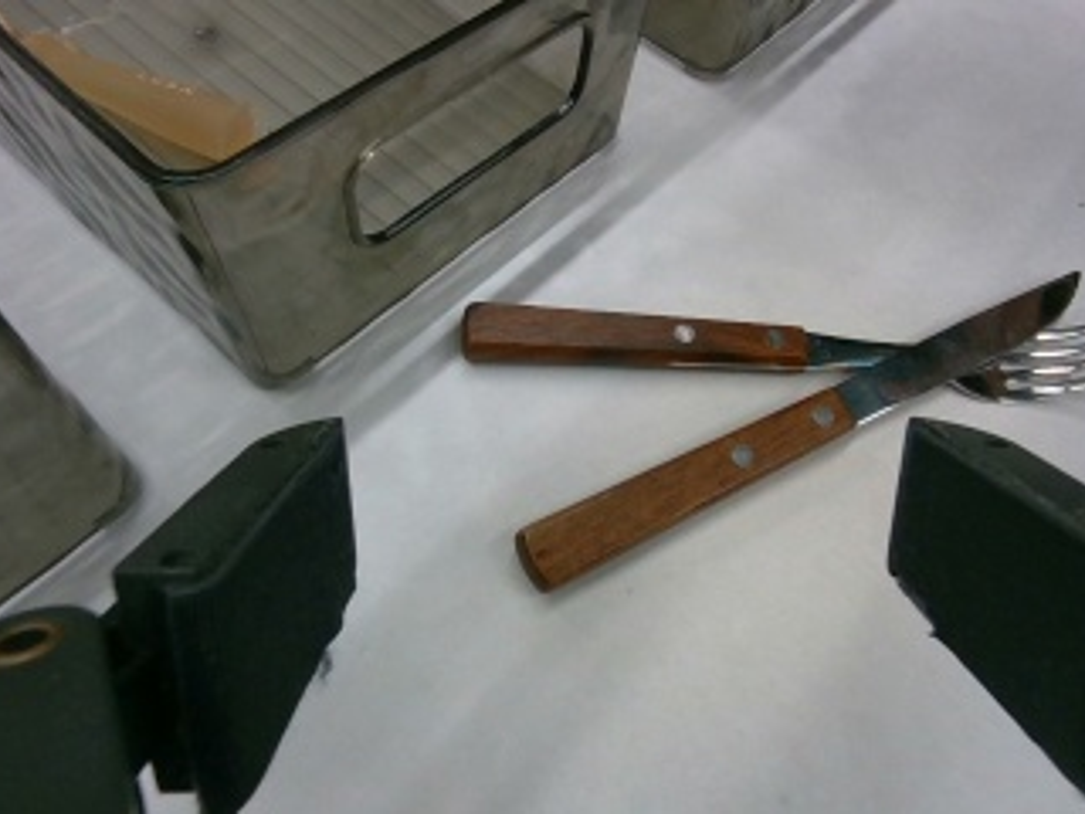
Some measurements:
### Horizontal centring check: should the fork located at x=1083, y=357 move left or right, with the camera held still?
left

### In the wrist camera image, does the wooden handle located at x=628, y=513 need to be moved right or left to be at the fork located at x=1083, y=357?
right

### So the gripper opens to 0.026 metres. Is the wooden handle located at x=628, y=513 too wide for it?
no

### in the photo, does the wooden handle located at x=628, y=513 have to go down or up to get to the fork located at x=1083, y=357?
up

